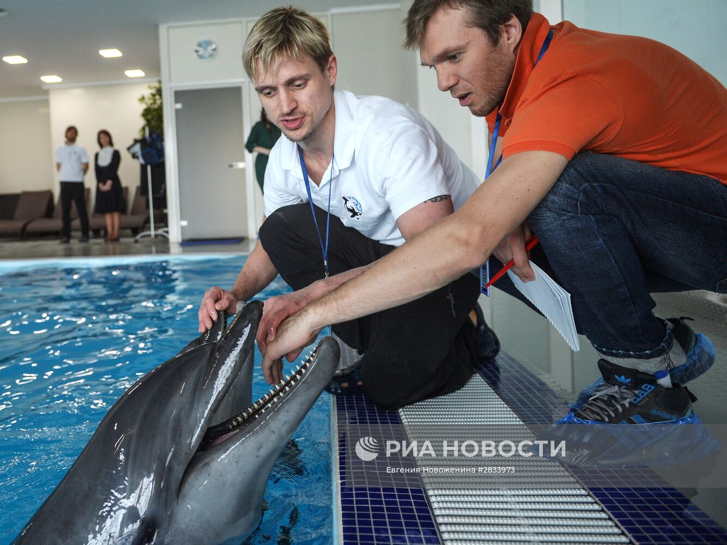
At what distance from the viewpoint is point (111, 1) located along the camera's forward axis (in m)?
9.42

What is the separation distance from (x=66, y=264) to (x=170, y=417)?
24.6 feet

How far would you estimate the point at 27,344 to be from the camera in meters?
3.86

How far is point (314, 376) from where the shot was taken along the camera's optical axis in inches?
51.1

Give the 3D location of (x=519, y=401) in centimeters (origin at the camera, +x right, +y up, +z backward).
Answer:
(52, -43, -206)

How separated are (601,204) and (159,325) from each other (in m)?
3.38

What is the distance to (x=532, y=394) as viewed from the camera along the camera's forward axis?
2.12 metres

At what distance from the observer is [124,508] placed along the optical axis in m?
1.16

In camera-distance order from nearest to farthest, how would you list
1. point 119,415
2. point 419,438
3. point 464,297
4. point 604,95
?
1. point 119,415
2. point 604,95
3. point 419,438
4. point 464,297

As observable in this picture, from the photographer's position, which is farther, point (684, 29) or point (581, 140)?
point (684, 29)

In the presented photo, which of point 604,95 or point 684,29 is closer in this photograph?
point 604,95

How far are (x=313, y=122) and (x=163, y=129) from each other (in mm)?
10336

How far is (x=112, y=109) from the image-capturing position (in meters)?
15.8

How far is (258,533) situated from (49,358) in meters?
2.56

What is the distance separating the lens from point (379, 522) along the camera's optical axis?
4.34ft

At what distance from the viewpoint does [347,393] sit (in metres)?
2.27

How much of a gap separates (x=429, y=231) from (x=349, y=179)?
839mm

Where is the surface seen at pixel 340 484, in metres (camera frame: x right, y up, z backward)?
(-0.06, -0.52, -1.52)

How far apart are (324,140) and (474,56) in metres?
0.65

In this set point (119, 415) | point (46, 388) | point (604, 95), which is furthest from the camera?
point (46, 388)

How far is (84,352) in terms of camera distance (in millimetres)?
3596

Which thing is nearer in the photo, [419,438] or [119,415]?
[119,415]

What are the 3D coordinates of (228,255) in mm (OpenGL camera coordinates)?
(-1728, 213, -7961)
